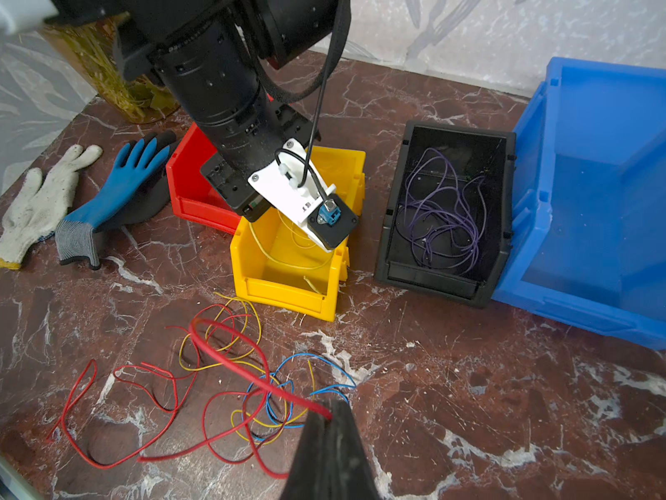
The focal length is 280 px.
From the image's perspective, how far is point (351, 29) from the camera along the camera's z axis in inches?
20.08

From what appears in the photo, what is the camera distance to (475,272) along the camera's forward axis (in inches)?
12.36

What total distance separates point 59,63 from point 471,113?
765 mm

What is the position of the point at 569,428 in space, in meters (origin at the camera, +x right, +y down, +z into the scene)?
(0.231, 0.162, 0.277)

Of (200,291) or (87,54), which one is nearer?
(200,291)

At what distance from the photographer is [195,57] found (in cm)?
15.8

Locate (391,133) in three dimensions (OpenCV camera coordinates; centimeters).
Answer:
(8.9, -16.8, 43.8)

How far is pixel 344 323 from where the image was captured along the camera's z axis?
336mm

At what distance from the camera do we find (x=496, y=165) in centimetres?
32.8

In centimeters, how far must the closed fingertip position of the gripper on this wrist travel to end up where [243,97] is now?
18.5

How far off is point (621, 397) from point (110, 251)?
641 millimetres

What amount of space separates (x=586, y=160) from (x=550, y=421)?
0.311 meters

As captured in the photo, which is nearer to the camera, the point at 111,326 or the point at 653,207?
the point at 653,207

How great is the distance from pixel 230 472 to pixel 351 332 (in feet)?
0.607

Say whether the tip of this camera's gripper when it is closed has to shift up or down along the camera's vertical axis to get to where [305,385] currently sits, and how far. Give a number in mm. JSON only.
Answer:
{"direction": "down", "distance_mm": 91}

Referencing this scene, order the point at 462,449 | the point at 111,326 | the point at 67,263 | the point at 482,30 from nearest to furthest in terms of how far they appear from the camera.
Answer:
1. the point at 462,449
2. the point at 111,326
3. the point at 67,263
4. the point at 482,30

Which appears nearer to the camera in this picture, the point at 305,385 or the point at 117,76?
the point at 305,385

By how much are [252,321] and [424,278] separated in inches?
8.36

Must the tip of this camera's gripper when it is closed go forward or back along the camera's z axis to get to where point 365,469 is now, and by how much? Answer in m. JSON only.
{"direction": "back", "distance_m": 0.031}

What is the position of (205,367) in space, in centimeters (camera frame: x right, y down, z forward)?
(-15.0, 12.8, 32.6)

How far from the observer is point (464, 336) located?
31.8 cm

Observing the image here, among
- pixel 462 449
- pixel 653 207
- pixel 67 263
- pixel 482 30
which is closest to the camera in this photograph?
pixel 462 449

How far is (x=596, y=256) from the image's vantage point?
1.092 feet

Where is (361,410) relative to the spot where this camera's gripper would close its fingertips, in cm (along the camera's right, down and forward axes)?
(3.1, 10.9, 20.5)

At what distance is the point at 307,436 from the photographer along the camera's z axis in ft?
0.246

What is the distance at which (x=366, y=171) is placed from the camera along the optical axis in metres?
0.415

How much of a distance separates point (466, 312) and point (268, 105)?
0.288 m
